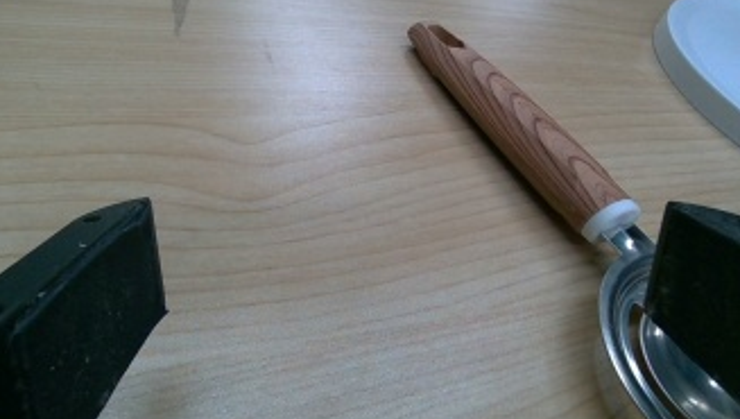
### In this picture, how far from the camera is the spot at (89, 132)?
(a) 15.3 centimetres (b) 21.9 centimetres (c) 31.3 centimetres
a

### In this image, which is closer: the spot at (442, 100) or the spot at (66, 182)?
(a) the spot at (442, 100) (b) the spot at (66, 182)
b

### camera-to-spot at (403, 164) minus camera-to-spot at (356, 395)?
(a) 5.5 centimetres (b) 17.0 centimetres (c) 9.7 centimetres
a

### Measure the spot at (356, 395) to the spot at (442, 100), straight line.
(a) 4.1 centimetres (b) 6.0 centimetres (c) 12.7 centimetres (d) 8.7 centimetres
c

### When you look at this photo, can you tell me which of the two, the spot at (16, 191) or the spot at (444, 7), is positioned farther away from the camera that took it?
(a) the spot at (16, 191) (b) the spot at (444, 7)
b

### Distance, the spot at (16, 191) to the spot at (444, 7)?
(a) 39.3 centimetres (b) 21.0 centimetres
b

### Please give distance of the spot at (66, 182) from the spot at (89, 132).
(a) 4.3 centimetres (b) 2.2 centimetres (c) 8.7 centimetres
b

